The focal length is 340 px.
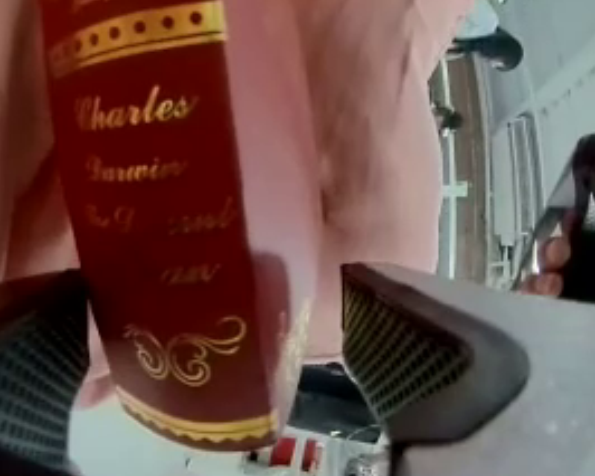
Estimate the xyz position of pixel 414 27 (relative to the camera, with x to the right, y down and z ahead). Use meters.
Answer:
(0.111, -0.171, 0.254)

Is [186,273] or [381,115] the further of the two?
[381,115]

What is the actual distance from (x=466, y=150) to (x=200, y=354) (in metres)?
4.87

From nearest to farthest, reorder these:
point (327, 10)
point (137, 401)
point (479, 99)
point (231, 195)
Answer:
point (231, 195)
point (137, 401)
point (327, 10)
point (479, 99)

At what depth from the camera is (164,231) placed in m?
0.08

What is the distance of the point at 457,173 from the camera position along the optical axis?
4.25 m

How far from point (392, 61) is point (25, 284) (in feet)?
0.88

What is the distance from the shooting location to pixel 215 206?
0.06 metres

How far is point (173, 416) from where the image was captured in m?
0.09

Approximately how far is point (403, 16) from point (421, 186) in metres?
0.14

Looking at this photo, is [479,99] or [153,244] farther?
[479,99]

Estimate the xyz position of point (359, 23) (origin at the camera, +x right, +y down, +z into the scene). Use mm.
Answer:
(57, -165, 234)

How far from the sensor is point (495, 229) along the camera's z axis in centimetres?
421.7

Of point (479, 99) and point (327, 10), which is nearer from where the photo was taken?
point (327, 10)

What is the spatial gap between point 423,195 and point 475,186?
4634 millimetres

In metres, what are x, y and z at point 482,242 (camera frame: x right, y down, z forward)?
(2.324, 0.164, 4.339)

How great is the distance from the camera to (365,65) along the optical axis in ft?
0.77

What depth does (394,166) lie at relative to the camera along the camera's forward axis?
0.24m

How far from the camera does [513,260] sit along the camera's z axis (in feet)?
12.87

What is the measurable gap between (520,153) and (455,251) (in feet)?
4.38

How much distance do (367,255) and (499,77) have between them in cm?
508.3

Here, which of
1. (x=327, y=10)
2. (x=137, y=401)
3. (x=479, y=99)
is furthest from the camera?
(x=479, y=99)

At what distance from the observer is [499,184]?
13.383 feet
